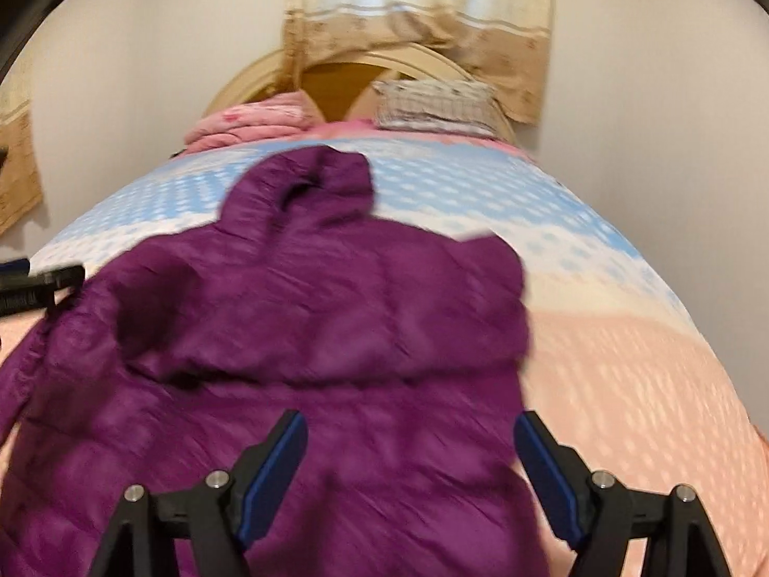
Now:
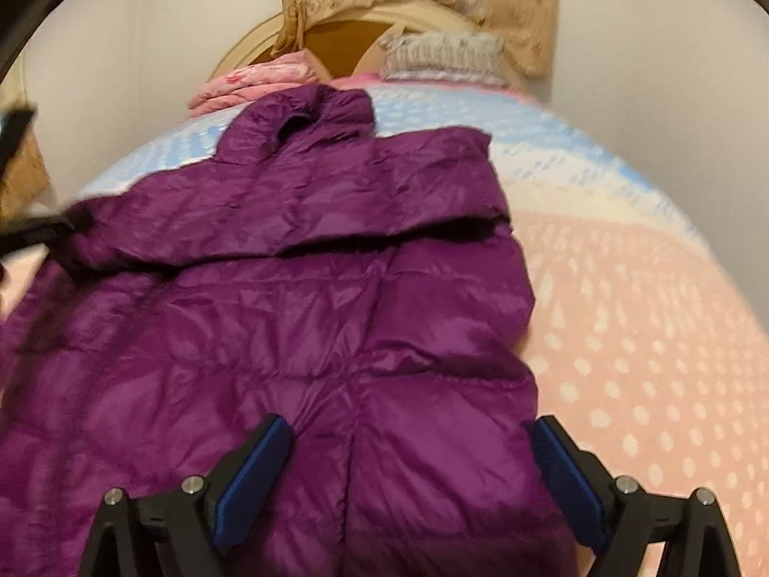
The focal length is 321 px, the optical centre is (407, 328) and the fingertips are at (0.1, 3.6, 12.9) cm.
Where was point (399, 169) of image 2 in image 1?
[413, 285]
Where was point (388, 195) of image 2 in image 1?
[398, 319]
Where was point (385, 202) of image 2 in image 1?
[396, 330]
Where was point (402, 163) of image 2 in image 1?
[413, 276]
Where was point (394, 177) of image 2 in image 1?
[409, 295]
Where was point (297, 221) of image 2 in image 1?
[307, 342]
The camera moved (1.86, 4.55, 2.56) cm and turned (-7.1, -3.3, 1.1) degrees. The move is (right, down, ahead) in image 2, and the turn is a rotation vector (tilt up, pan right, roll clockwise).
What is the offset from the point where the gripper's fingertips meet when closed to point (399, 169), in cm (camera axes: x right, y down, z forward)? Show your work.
In image 1: (413, 285)
Lens distortion: too large to triangulate
Depth by eye ≈ 19.6 cm
Right of the camera ≈ -0.6 cm
Down from the camera ≈ -10.6 cm
Offset = (right, down, depth) - fingertips = (-0.6, -10.6, 19.6) - (0.1, 3.6, 12.9) = (-0.7, -14.2, 6.7) cm
Between the fingers? no
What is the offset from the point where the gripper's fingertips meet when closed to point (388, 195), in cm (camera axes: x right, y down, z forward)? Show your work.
In image 1: (398, 319)
Lens distortion: too large to triangulate
Depth by eye ≈ 18.0 cm
Right of the camera ≈ -1.2 cm
Down from the camera ≈ -8.0 cm
Offset = (right, down, depth) - fingertips = (-1.2, -8.0, 18.0) - (0.1, 3.6, 12.9) = (-1.3, -11.6, 5.1) cm
Between the fingers? no
